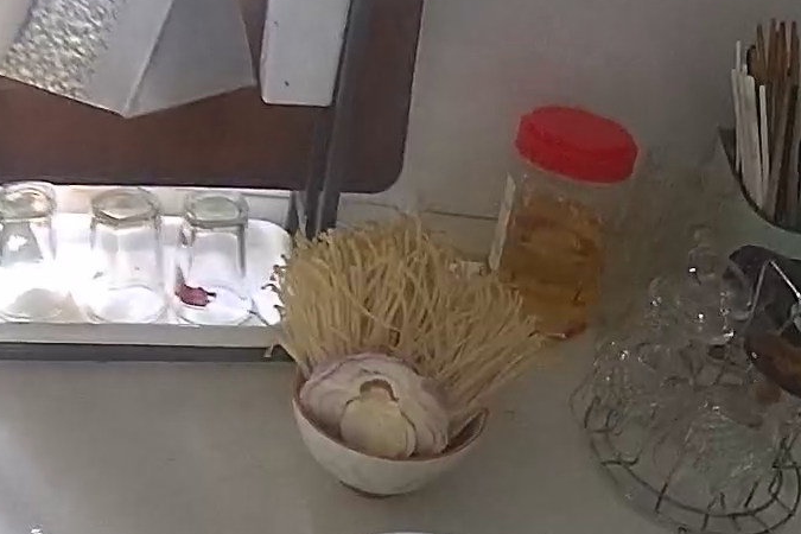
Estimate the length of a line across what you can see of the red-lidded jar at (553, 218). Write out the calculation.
True span ≈ 8.6 cm
Edge pixels: (502, 204), (609, 235)
Span in the image = sqrt((609 - 502)^2 + (235 - 204)^2) = 111 px
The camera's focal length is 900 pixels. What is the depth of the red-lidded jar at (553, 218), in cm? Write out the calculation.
Depth = focal length * true span / span in the image = 900 * 8.6 / 111 = 69.7 cm
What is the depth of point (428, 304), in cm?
53.2
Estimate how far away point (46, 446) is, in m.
0.50
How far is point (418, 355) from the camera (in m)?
0.52
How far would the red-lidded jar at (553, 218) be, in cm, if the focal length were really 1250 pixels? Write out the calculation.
Depth = focal length * true span / span in the image = 1250 * 8.6 / 111 = 96.8 cm
